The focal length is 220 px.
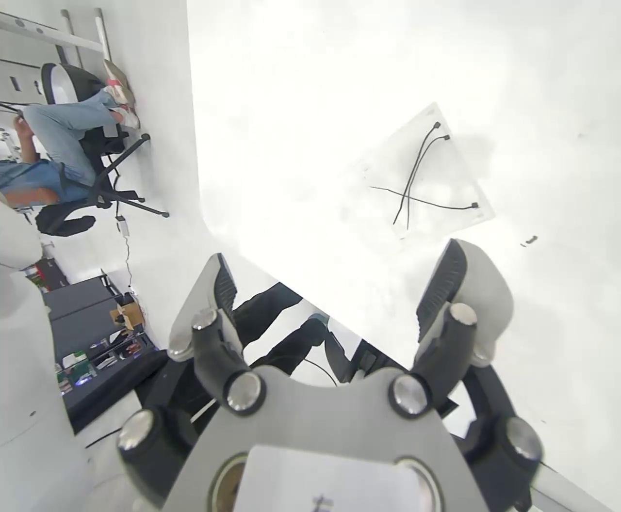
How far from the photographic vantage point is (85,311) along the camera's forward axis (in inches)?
126.57

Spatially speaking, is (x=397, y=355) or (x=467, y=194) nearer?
(x=467, y=194)

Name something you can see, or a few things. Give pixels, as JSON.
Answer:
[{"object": "zip ties", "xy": [405, 196]}, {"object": "clear sheet", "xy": [460, 169]}]

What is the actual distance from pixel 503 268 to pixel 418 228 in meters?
0.078

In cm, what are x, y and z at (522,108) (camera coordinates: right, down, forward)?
(13.8, -9.3, 15.4)

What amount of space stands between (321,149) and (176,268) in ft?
8.588

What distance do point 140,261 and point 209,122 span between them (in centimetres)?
336.7

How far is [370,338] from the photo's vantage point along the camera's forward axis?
294mm

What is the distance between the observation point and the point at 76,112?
57.59 inches

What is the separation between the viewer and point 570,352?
18.2cm

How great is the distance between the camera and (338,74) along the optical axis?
213 millimetres

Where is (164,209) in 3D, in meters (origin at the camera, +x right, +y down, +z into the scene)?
(-1.525, -0.278, 1.996)

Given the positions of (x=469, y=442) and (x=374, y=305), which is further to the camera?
(x=374, y=305)

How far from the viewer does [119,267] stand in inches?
130.06

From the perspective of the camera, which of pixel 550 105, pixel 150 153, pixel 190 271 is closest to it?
pixel 550 105

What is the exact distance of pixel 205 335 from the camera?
7.4 centimetres

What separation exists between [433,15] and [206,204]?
410 mm

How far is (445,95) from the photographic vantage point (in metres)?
0.174
